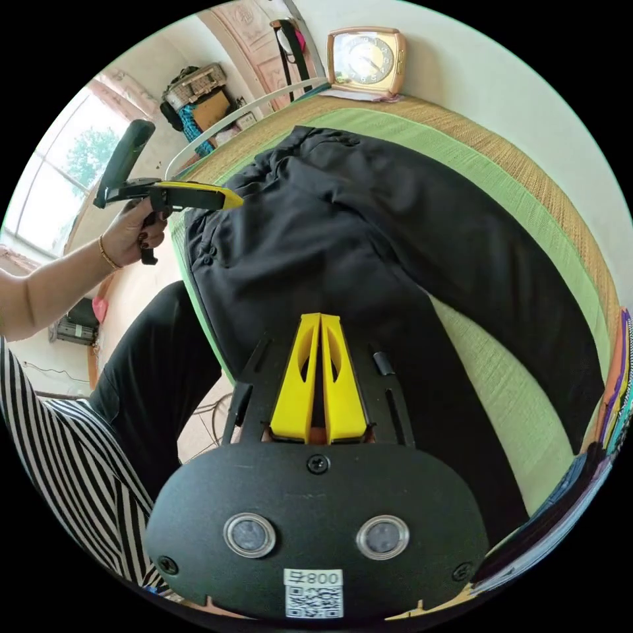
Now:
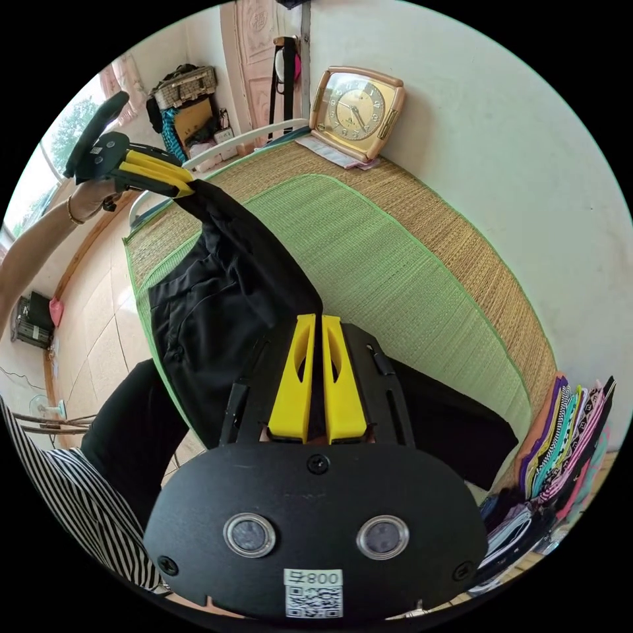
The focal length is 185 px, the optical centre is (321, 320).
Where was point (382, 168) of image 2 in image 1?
[407, 101]
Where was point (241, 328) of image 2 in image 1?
[284, 213]
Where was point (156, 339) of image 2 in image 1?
[188, 251]
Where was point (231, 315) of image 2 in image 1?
[272, 205]
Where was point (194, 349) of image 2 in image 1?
[228, 245]
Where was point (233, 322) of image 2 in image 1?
[274, 210]
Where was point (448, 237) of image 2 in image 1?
[490, 145]
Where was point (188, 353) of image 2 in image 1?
[221, 250]
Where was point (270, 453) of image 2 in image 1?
on the gripper
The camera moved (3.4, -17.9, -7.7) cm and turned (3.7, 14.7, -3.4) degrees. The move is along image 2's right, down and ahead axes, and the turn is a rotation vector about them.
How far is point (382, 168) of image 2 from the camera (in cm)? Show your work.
Match in image 1: (407, 101)
Lens distortion: too large to triangulate
Depth by eye: about 49.3 cm
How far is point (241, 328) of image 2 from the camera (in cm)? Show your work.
Match in image 1: (284, 213)
Lens distortion: too large to triangulate
Depth by eye: about 33.7 cm
